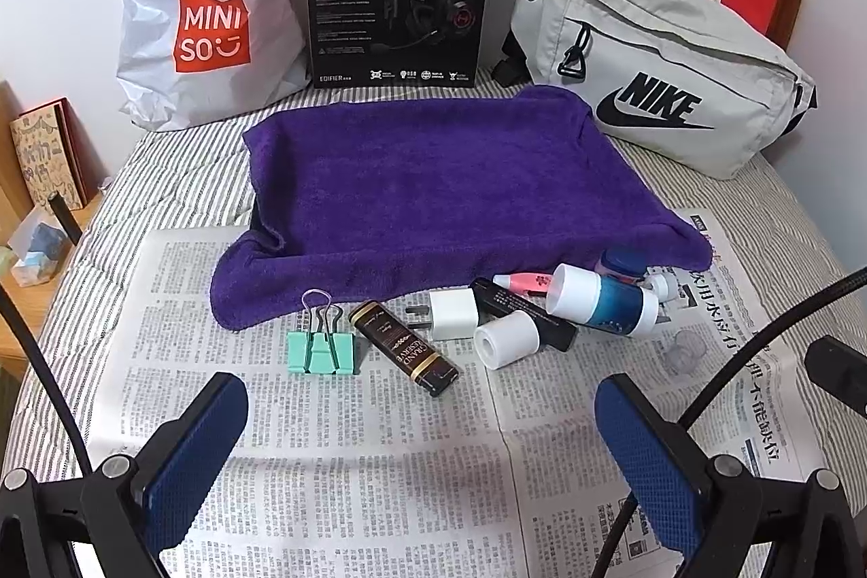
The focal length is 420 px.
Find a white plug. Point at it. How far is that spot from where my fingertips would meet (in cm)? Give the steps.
Where the fingertips would meet: at (421, 366), depth ~ 13.1 cm
White plug: at (451, 315), depth ~ 25.6 cm
Forward = object depth - fingertip depth = 25.6 - 13.1 = 12.5 cm
Right of the fingertips ~ 1.8 cm
Down from the fingertips ~ 0.1 cm
Total distance = sqrt(forward**2 + right**2 + down**2) = sqrt(12.5**2 + 1.8**2 + 0.1**2) = 12.6 cm
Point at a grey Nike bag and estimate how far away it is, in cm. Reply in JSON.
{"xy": [659, 71], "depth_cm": 37.7}
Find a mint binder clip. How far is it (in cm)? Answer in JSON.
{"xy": [319, 349], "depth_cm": 24.4}
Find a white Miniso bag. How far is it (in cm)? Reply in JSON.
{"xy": [204, 9], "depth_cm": 32.8}
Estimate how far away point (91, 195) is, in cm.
61.6
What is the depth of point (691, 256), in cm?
30.9
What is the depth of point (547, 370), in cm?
25.6
